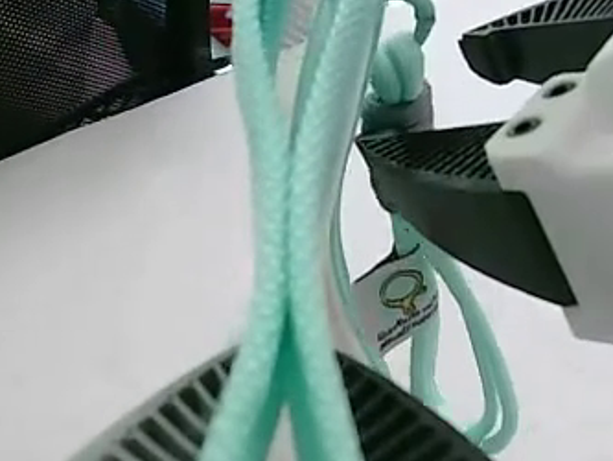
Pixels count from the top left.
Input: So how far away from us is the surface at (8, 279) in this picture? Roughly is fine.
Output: 40 centimetres
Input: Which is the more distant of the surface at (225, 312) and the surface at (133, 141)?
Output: the surface at (133, 141)
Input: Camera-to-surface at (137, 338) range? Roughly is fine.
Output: 37 centimetres
